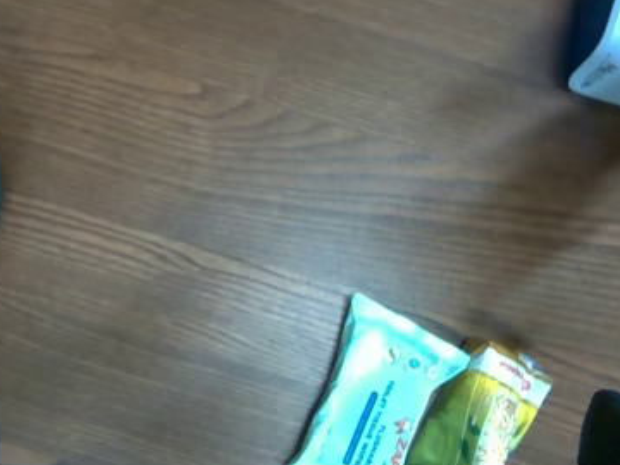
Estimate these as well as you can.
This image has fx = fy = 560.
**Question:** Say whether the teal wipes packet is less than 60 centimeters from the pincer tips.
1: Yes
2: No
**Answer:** 1

